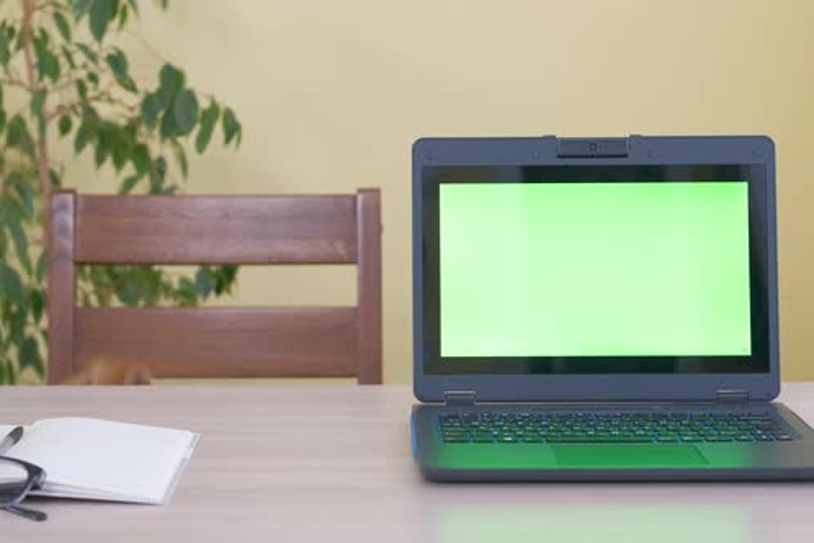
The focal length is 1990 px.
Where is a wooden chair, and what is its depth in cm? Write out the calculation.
Location: (218, 246)
Endpoints: (51, 278), (381, 291)
Size in the image = √((381 - 51)² + (291 - 278)²) = 330 px
Physical size ≈ 35.7 cm
Depth = focal length × physical size / size in the image = 1990 × 35.7 / 330 = 215.3 cm
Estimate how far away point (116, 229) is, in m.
2.159
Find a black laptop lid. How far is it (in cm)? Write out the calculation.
Location: (594, 267)
Endpoints: (414, 264), (773, 273)
Size in the image = √((773 - 414)² + (273 - 264)²) = 359 px
Physical size ≈ 31.0 cm
Depth = focal length × physical size / size in the image = 1990 × 31.0 / 359 = 171.8 cm
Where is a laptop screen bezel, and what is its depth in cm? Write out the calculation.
Location: (594, 367)
Endpoints: (414, 272), (773, 272)
Size in the image = 773 - 414 = 359 px
Physical size ≈ 30.9 cm
Depth = focal length × physical size / size in the image = 1990 × 30.9 / 359 = 171.3 cm
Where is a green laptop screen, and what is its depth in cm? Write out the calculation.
Location: (595, 270)
Endpoints: (442, 270), (749, 270)
Size in the image = 749 - 442 = 307 px
Physical size ≈ 26.5 cm
Depth = focal length × physical size / size in the image = 1990 × 26.5 / 307 = 171.8 cm
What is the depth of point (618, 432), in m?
1.598
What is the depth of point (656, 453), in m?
1.543
